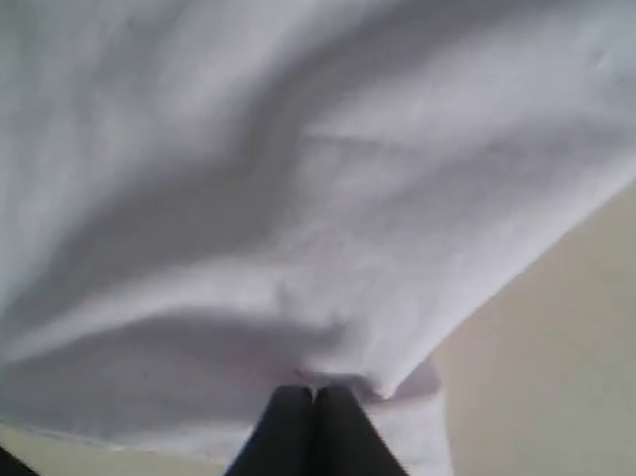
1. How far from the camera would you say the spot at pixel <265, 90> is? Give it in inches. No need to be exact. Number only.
7
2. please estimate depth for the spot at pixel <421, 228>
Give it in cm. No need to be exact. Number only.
18
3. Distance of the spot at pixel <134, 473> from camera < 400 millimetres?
Yes.
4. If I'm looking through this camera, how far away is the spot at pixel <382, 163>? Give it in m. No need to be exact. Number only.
0.18
